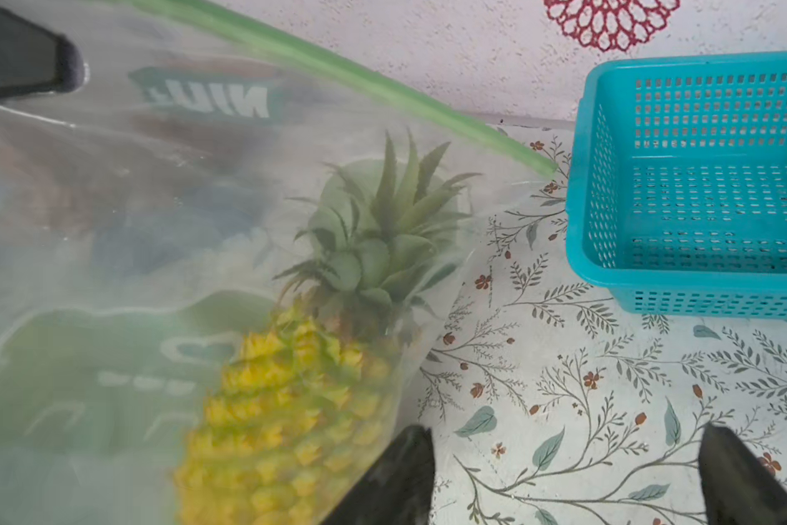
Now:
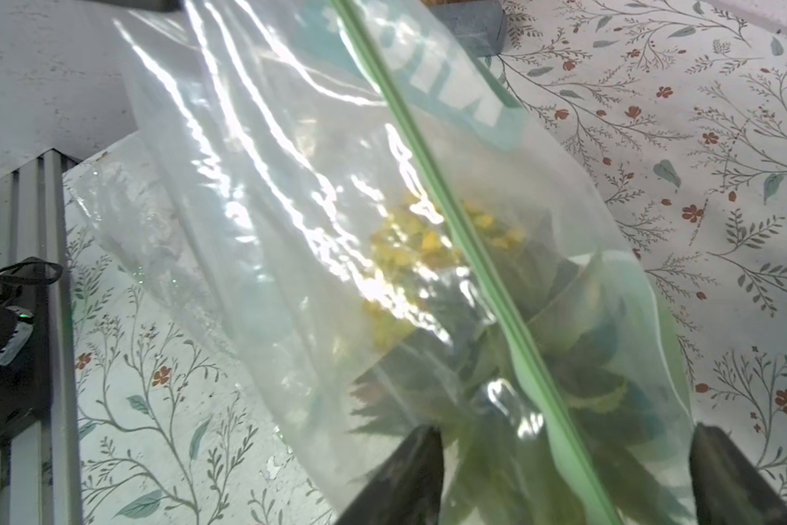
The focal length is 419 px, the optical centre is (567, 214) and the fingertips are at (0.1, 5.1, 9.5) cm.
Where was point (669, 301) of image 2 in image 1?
[488, 359]
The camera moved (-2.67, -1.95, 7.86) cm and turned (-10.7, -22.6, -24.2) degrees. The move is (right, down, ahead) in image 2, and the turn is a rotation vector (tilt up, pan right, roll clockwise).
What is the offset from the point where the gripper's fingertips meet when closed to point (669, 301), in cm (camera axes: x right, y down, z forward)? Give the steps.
Same point in image 1: (488, 359)
Lens distortion: small, but non-square pixels can throw off triangulation
Depth: about 31.8 cm
Right of the camera: about 7.8 cm
Down from the camera: about 6.2 cm
Offset = (right, down, depth) - fingertips = (7.8, 6.2, 31.8) - (0.1, 5.1, 9.5) = (7.7, 1.1, 22.3) cm
Between the fingers? no
